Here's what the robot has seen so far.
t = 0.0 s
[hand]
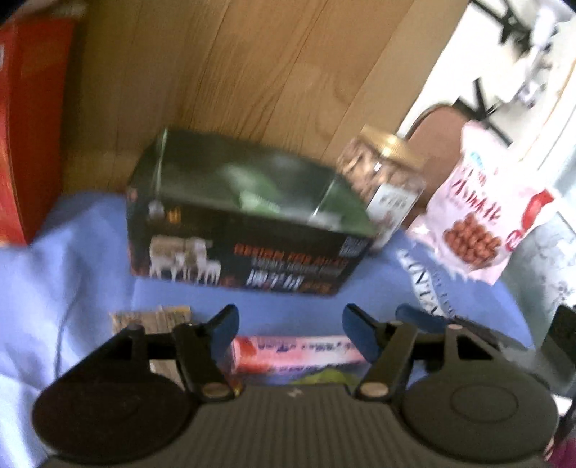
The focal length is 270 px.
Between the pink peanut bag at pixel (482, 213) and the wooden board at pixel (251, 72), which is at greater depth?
pink peanut bag
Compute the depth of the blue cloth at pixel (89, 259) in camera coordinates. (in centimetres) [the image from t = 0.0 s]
17.8
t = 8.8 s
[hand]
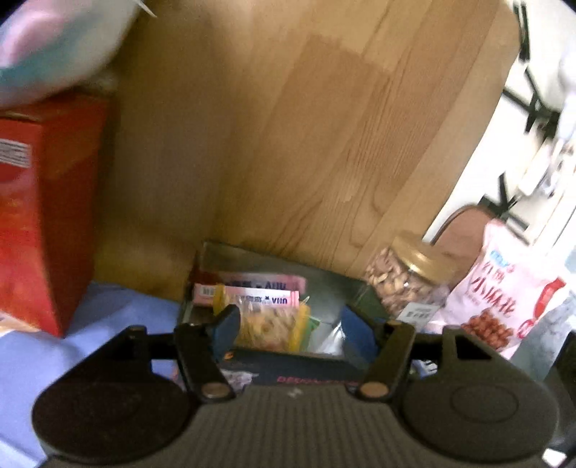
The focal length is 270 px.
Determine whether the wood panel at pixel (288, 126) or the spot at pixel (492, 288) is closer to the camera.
wood panel at pixel (288, 126)
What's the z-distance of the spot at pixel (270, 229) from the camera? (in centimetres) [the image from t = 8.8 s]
30.3
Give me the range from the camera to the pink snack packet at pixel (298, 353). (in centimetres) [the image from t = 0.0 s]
18.1
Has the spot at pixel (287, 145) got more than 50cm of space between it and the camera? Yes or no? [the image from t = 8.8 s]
no
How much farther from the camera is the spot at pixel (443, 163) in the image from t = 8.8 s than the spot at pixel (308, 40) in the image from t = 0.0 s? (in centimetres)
7.1
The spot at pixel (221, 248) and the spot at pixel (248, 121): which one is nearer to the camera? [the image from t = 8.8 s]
spot at pixel (248, 121)
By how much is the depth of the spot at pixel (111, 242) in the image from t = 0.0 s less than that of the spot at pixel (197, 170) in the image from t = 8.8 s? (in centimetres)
4.1
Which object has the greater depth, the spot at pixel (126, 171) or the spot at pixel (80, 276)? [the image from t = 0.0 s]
spot at pixel (126, 171)
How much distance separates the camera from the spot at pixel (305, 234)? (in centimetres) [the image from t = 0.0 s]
19.8
